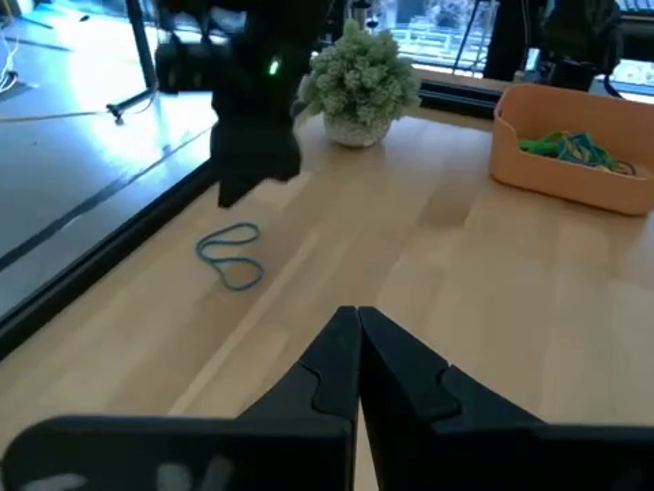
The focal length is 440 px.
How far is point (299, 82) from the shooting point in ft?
1.140

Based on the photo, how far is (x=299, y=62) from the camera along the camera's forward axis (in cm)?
33.3

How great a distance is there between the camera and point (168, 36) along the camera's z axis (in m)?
0.310

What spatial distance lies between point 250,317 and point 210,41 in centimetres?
21.8

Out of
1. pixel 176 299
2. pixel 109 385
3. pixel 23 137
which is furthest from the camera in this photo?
pixel 23 137

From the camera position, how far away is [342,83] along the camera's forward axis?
0.523 metres

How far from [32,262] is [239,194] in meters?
1.657

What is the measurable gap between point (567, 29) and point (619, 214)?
245 mm

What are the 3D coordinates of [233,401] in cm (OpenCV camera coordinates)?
(-6.8, 11.2, 31.3)

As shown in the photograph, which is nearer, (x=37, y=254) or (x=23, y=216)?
(x=37, y=254)

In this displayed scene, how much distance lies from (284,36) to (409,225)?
0.238 metres

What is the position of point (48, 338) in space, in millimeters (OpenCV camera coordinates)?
(-228, 76, 346)

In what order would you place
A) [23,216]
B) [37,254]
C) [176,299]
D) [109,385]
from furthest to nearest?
[23,216]
[37,254]
[176,299]
[109,385]

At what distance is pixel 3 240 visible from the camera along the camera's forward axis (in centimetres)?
173.4

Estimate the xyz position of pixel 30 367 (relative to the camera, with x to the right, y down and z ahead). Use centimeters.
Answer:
(-22.9, 9.4, 32.5)

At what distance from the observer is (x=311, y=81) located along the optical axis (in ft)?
1.791

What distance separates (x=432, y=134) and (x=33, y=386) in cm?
56.3

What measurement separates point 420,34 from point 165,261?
2406mm

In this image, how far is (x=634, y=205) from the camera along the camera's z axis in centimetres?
48.9

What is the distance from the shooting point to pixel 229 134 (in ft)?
0.961

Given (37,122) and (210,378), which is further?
(37,122)

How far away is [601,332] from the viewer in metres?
0.375

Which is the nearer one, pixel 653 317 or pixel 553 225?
pixel 653 317
